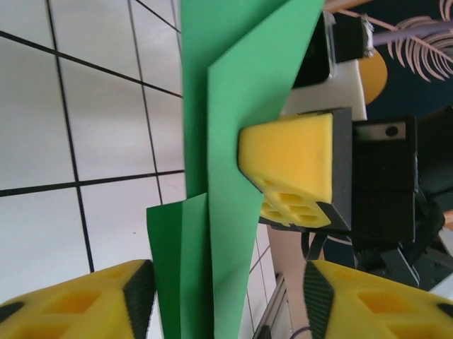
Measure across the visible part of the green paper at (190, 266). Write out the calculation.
Physical size ~ 1.7 cm
Edges: (155, 269), (210, 265)
Size in the image = sqrt((210 - 155)**2 + (269 - 265)**2) = 55 px
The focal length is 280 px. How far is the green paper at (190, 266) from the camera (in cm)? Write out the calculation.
Depth = focal length * physical size / size in the image = 280 * 1.7 / 55 = 8.7 cm
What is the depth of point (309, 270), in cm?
8.7
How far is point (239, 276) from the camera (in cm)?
10.1
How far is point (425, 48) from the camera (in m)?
0.60
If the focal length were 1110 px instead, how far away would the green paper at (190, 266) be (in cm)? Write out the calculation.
Depth = focal length * physical size / size in the image = 1110 * 1.7 / 55 = 34.3 cm
